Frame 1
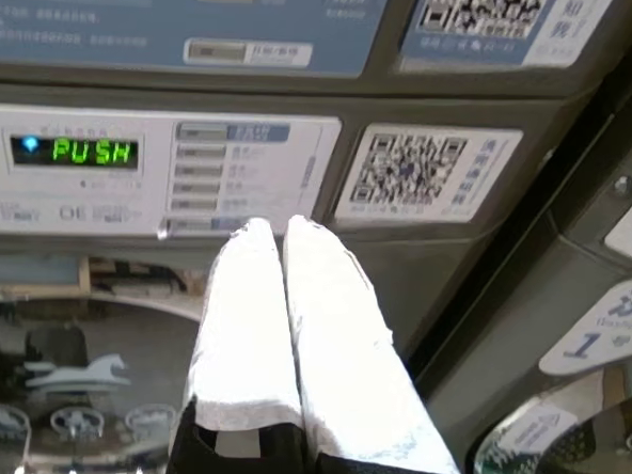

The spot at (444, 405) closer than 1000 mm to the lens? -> Yes
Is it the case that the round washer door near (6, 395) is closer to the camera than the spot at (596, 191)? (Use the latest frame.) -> No
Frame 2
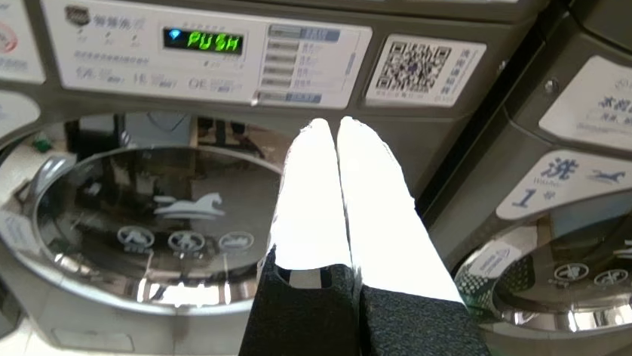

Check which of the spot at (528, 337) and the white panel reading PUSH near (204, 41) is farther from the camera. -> spot at (528, 337)
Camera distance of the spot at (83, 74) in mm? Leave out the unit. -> 447
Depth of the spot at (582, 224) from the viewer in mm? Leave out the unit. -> 719
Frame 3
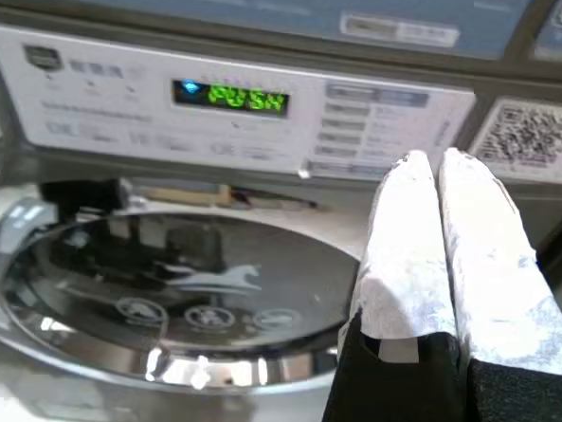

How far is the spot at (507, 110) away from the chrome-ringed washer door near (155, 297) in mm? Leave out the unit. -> 446
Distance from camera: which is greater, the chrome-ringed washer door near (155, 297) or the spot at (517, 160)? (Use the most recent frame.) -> chrome-ringed washer door near (155, 297)
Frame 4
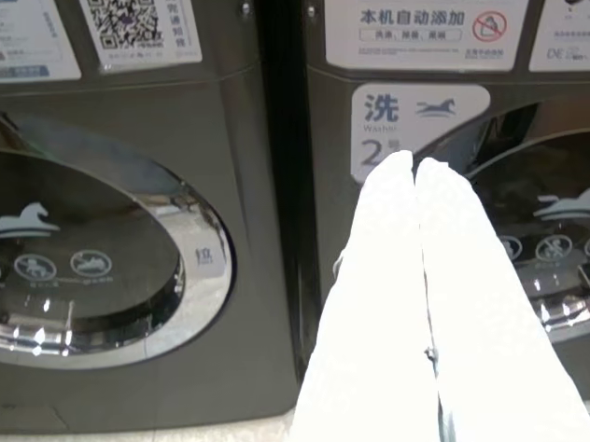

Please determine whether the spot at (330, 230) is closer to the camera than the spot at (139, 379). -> Yes
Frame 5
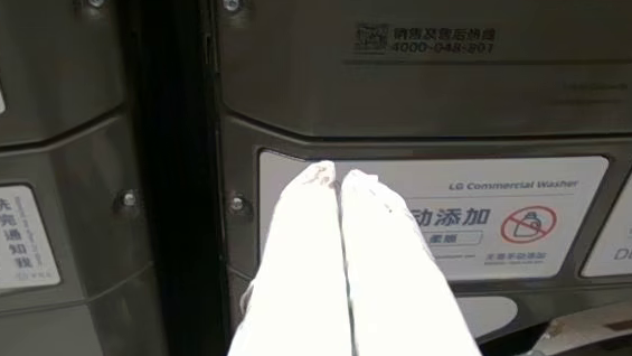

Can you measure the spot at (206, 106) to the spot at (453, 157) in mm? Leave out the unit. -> 138
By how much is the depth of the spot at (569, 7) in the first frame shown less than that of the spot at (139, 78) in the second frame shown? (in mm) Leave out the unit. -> 81
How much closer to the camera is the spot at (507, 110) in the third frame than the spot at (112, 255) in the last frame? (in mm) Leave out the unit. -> 74
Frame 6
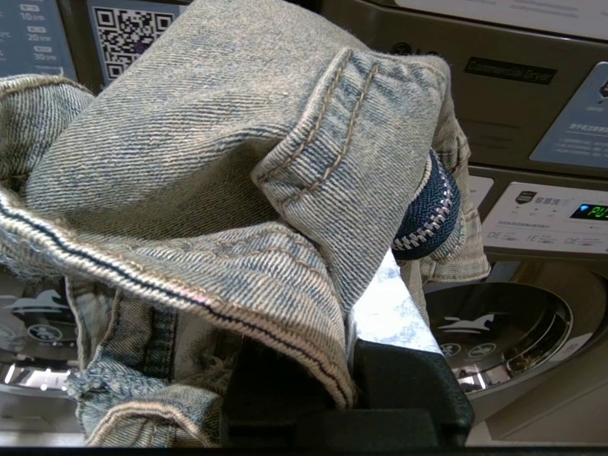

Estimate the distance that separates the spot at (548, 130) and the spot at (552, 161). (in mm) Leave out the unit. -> 44
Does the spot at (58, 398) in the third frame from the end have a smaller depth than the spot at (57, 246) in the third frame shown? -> No
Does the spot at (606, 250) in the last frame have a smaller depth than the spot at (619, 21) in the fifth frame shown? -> No
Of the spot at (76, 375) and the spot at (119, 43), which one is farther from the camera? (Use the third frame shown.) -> spot at (76, 375)
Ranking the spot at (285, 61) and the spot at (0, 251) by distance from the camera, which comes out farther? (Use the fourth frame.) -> spot at (0, 251)
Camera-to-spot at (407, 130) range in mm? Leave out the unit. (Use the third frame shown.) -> 399
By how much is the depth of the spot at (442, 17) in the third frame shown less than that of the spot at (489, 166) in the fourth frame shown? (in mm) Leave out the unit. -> 430
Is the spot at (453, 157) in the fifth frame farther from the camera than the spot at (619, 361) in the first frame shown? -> No
